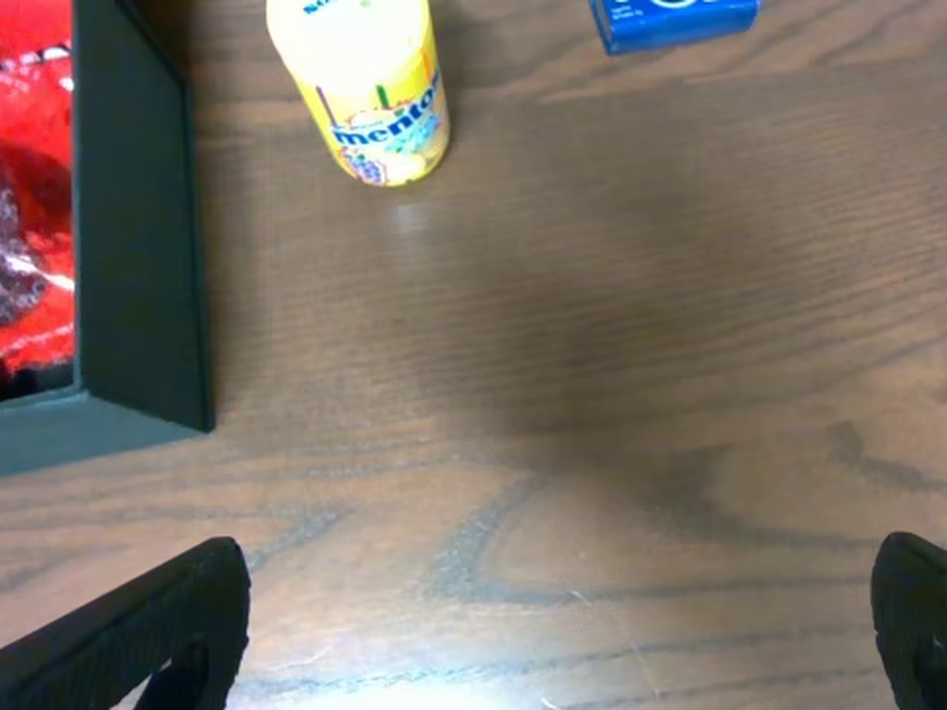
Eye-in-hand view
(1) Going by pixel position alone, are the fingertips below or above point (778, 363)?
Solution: below
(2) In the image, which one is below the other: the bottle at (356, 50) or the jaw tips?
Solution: the jaw tips
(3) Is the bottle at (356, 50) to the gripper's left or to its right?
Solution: left
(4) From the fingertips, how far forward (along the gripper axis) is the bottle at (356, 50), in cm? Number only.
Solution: 16.9
